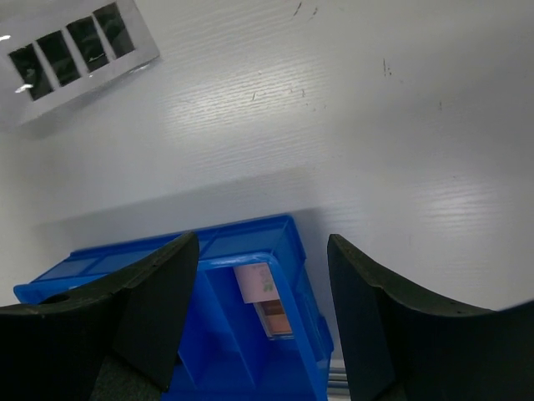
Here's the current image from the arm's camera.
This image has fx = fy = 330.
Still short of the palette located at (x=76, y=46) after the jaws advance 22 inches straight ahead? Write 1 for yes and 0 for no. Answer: 0
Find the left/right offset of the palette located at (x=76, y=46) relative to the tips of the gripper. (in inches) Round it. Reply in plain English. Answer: The lateral shift required before the jaws line up with the palette located at (x=76, y=46) is 8 inches to the left.
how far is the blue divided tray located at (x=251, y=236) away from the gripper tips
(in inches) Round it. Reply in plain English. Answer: Measured from the fingertips, the blue divided tray located at (x=251, y=236) is 7 inches away.
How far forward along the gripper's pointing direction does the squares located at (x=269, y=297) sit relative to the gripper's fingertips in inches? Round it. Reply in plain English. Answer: The axial distance from the jaws to the squares located at (x=269, y=297) is 3 inches.
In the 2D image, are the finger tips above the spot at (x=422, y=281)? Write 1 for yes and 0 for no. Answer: 1.
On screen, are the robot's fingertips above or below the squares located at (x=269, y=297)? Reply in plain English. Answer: In the picture, the robot's fingertips are above the squares located at (x=269, y=297).
